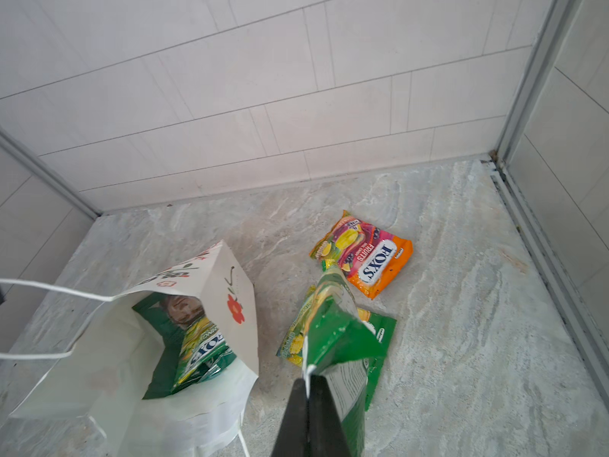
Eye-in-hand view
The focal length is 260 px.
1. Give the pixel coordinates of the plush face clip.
There isn't a plush face clip in this view.
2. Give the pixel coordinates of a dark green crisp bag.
(178, 312)
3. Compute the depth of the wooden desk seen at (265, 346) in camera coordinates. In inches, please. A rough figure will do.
I don't see any wooden desk in this image.
